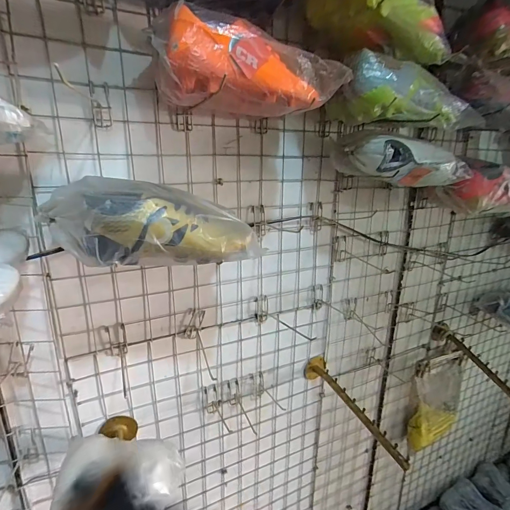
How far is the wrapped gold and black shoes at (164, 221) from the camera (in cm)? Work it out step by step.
Edge pixels: (41, 221), (245, 222)
Actual span ≈ 30.1 cm
Span in pixels = √((245 - 41)² + (222 - 221)²) = 204 px
Focal length ≈ 310 px
Depth = focal length × actual span / span in pixels = 310 × 30.1 / 204 = 45.7 cm
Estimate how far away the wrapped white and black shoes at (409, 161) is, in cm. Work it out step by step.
Edge pixels: (331, 145), (469, 176)
Actual span ≈ 28.5 cm
Span in pixels = √((469 - 331)² + (176 - 145)²) = 141 px
Depth = focal length × actual span / span in pixels = 310 × 28.5 / 141 = 62.7 cm
